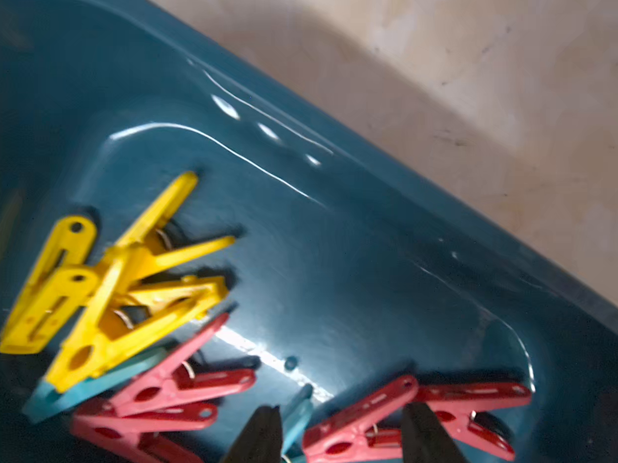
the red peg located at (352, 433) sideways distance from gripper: 0.6 cm right.
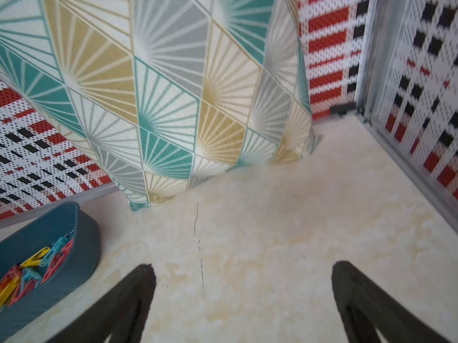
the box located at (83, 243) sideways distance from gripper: 28.5 cm left.
